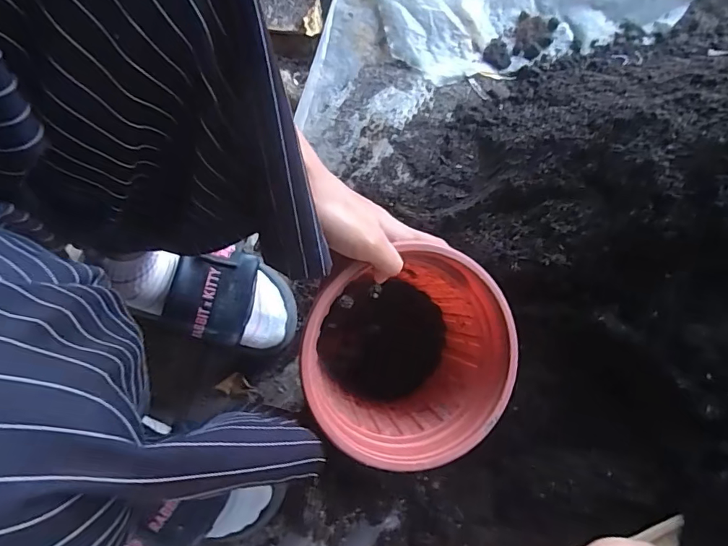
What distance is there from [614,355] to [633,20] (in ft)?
1.556

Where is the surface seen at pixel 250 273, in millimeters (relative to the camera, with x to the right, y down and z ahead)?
(-115, 0, 484)

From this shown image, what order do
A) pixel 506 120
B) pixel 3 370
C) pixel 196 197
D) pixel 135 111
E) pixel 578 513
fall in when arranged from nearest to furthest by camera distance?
pixel 3 370 < pixel 135 111 < pixel 196 197 < pixel 578 513 < pixel 506 120

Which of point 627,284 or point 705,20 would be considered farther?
point 705,20

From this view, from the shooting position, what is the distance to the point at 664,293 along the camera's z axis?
0.380 metres

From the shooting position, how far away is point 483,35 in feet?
2.018

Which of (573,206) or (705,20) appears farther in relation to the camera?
(705,20)

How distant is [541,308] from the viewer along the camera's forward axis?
42.4 centimetres

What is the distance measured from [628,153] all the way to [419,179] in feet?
0.744

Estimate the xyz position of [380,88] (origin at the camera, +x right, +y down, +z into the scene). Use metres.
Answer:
(0.022, -0.235, 0.599)

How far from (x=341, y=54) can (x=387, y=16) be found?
0.261 ft

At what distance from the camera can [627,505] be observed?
416mm

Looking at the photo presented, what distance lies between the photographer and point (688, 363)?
38.2cm

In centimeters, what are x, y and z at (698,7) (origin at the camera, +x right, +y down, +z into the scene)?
(44.3, -35.1, 60.7)

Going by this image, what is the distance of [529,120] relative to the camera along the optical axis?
0.536 metres

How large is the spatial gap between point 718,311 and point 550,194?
16.8 centimetres

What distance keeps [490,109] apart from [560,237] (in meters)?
0.235

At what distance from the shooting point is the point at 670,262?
1.220 ft

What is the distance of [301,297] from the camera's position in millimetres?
553

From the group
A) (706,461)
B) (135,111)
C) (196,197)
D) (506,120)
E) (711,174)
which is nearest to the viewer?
(135,111)

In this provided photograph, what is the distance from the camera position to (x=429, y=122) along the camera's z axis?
22.96 inches

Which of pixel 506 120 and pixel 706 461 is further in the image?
pixel 506 120

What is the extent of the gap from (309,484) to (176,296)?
0.788 ft
